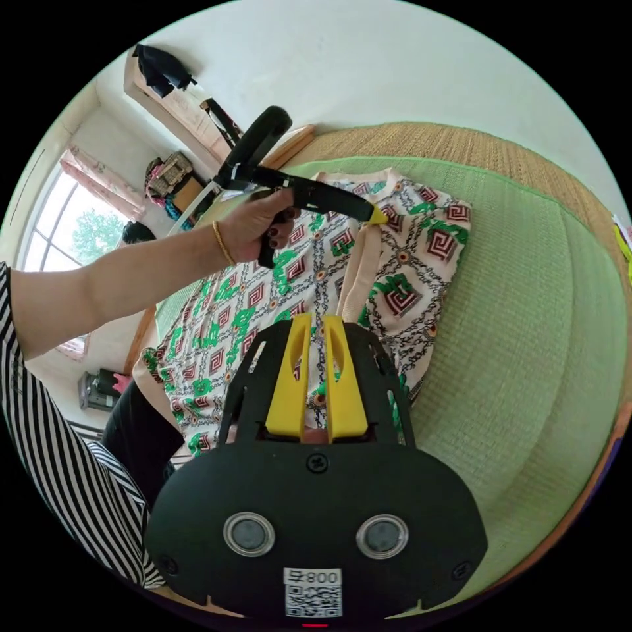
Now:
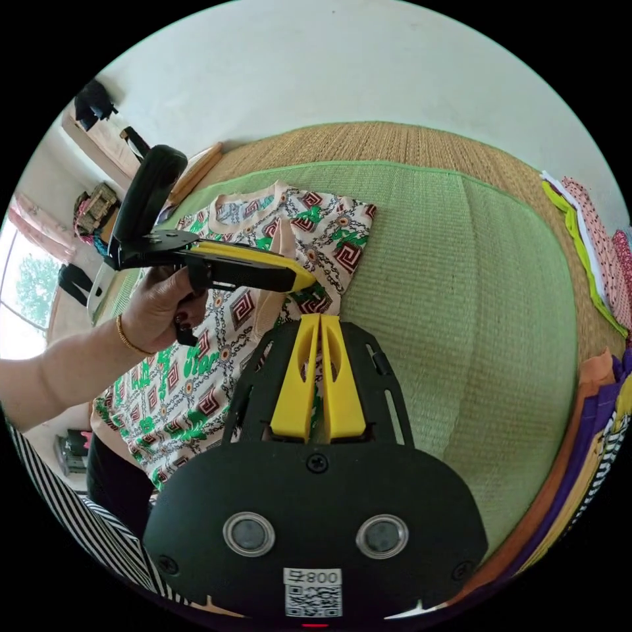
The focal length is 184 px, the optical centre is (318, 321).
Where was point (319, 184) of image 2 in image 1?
[433, 181]
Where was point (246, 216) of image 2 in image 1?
hidden
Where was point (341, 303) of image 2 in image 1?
[462, 303]
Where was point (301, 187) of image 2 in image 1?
[415, 180]
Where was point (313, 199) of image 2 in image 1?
[428, 194]
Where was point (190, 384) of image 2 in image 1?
hidden
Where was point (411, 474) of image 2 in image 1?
on the gripper
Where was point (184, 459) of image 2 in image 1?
hidden
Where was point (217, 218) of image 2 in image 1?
hidden
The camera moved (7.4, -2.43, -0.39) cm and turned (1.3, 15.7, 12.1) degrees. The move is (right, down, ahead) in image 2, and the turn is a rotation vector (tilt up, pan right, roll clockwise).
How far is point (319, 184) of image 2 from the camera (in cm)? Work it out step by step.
Match in image 1: (433, 181)
Lens distortion: too large to triangulate
Estimated depth ~ 27.2 cm
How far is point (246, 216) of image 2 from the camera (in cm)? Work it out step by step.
Match in image 1: hidden, so can't triangulate
Estimated depth ~ 29.8 cm
